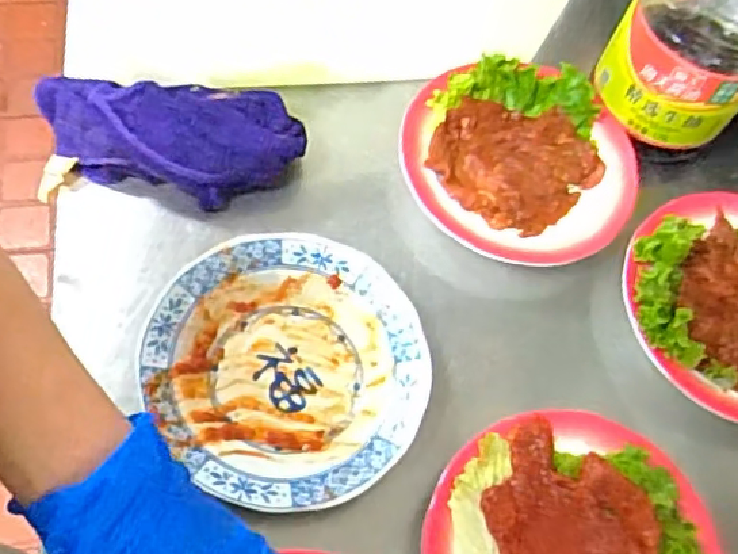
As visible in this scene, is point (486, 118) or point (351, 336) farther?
point (486, 118)

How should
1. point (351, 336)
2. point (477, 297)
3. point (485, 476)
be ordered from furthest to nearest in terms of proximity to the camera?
point (477, 297) → point (351, 336) → point (485, 476)

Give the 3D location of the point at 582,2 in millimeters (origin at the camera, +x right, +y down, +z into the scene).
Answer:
(209, -269, 745)

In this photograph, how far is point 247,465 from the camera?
0.43m

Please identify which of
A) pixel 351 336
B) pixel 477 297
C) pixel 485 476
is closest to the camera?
pixel 485 476

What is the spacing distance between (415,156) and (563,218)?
0.371ft

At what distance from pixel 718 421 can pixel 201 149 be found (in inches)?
14.89

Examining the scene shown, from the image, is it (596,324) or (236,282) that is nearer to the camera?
(236,282)

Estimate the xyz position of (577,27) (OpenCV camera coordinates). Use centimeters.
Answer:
(21.0, -25.1, 76.9)

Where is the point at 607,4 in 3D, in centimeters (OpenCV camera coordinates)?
(23.2, -26.5, 74.2)

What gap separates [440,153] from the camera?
539 millimetres

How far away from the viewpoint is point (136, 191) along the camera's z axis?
0.51m

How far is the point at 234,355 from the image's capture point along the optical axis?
0.47 m

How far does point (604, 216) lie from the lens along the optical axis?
530mm

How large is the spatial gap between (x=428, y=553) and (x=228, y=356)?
0.539ft

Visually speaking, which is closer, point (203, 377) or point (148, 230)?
point (203, 377)

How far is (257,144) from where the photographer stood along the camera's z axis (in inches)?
19.68

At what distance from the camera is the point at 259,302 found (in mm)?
482

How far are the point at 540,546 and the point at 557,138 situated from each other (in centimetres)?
28.2

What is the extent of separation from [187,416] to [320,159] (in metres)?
0.21

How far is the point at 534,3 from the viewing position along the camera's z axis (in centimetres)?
52.7

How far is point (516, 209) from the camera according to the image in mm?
533

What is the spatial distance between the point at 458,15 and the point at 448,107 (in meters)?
0.06
